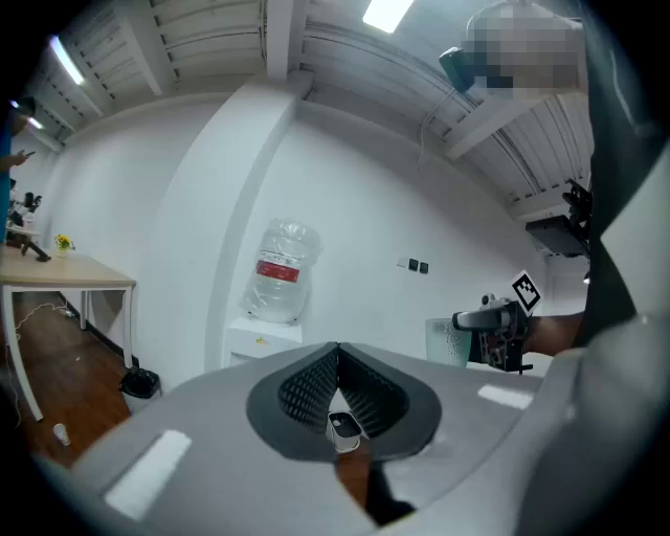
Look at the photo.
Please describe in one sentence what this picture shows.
A wide-angle view from a gripper shows a white room with a person at the right beside another gripper device, a large water bottle on a dispenser, and a wooden-topped table at the left.
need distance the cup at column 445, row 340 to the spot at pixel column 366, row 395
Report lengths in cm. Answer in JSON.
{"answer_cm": 21.6}
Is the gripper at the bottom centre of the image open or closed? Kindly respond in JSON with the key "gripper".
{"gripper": "closed"}
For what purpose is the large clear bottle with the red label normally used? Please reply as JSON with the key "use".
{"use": "storing and supplying drinking water"}
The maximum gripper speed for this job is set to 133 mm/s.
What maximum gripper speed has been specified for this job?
133 mm/s
